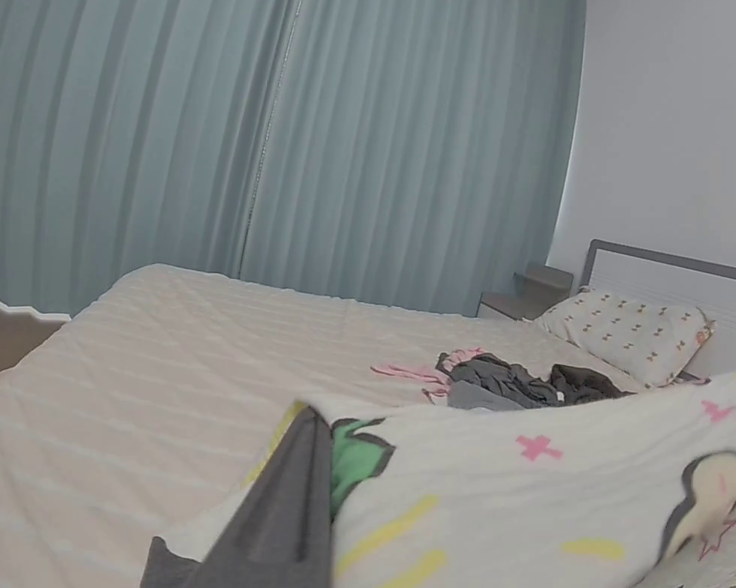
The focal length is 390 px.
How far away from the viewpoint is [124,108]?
1.276 metres

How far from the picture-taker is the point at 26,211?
1.268 metres

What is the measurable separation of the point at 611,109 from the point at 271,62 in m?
1.746

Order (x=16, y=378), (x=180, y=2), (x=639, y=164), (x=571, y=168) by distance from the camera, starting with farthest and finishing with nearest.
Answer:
1. (x=571, y=168)
2. (x=639, y=164)
3. (x=180, y=2)
4. (x=16, y=378)

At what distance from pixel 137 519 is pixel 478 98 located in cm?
200.8

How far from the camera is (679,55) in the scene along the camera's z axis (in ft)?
4.272

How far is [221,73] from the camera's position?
135.2cm

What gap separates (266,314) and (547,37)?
2.070 metres

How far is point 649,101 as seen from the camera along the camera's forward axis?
149.8 centimetres

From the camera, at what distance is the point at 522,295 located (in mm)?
2182

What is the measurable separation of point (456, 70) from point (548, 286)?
1.202 m

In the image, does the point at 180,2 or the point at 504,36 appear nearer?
the point at 180,2

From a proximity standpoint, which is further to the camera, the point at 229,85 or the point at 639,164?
the point at 639,164

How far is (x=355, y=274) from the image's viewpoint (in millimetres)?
1802

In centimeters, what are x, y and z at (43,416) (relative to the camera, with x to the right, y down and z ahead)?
(-45.9, 20.4, 45.7)

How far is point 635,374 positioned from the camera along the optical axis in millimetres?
1219

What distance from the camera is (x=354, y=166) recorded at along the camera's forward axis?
1.653 meters

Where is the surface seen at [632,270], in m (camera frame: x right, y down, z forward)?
(1.200, -0.057, 1.599)

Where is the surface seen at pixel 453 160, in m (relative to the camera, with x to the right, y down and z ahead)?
(0.423, -0.632, 1.795)

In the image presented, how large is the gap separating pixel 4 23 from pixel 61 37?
0.317 m

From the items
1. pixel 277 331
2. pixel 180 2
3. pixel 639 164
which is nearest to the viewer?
pixel 277 331

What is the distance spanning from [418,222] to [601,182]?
1000mm

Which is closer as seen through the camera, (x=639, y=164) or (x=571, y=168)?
(x=639, y=164)
